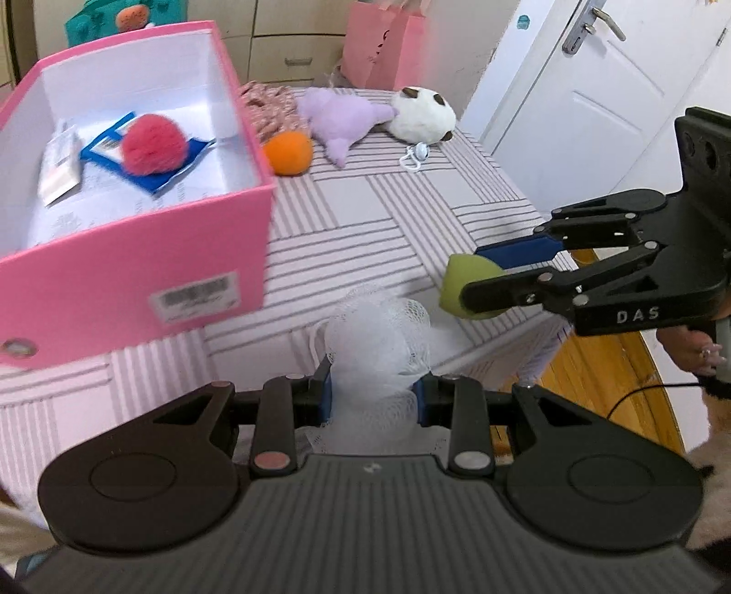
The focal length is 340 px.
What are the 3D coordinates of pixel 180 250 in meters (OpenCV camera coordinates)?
(-0.083, -0.014, 0.133)

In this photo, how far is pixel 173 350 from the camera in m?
0.186

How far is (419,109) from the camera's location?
340mm

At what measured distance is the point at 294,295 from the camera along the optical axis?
0.234m

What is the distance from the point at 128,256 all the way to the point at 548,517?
6.33 inches

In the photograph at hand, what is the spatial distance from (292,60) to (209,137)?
922mm

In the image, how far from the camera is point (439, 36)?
64.2cm

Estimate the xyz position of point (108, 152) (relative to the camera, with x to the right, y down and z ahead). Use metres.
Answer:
(-0.239, -0.119, 0.228)

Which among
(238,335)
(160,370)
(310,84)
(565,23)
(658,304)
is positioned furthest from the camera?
(310,84)

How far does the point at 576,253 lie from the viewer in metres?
1.411

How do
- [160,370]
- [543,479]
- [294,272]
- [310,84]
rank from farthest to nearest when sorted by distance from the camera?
[310,84]
[294,272]
[160,370]
[543,479]

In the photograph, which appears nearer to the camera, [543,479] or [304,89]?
[543,479]

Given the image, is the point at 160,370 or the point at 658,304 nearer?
the point at 658,304

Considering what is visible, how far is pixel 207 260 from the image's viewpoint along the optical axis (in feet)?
0.487

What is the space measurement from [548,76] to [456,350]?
718 millimetres

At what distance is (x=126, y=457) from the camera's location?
0.049m

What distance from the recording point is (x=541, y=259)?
7.89 inches

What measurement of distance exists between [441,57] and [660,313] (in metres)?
0.778

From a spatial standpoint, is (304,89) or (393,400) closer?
(393,400)

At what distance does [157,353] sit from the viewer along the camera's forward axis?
182mm

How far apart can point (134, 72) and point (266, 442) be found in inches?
14.95

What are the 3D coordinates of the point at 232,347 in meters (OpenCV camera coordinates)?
(-0.086, 0.041, 0.200)
